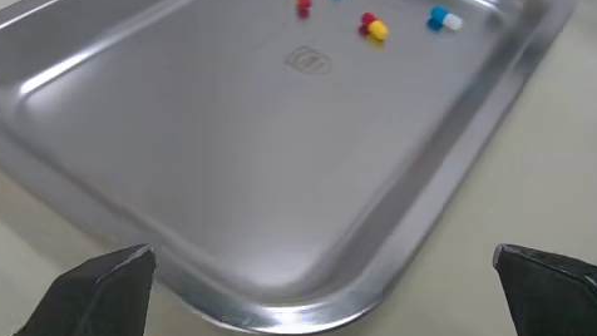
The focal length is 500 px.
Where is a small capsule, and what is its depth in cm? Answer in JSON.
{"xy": [439, 15], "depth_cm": 28.9}
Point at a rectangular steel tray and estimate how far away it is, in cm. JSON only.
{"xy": [122, 122], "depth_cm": 22.0}
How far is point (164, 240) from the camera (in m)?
0.180
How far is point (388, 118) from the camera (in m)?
0.236
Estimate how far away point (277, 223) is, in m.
0.193
